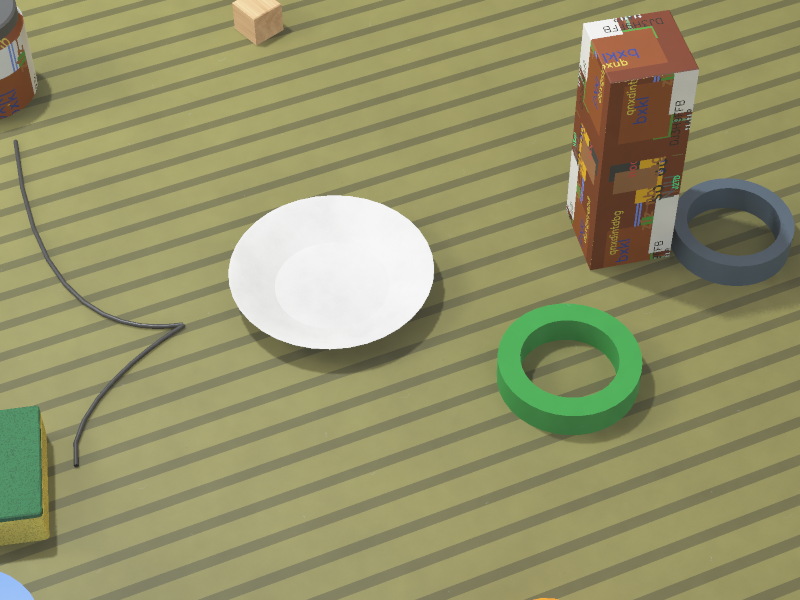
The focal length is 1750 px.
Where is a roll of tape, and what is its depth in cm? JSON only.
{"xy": [725, 263], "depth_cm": 140.3}
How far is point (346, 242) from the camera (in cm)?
144.8
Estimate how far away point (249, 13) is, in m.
1.60
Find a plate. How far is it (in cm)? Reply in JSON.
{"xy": [331, 272], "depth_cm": 142.7}
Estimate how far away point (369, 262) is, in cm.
143.4
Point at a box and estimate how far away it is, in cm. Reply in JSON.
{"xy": [630, 137], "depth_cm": 132.3}
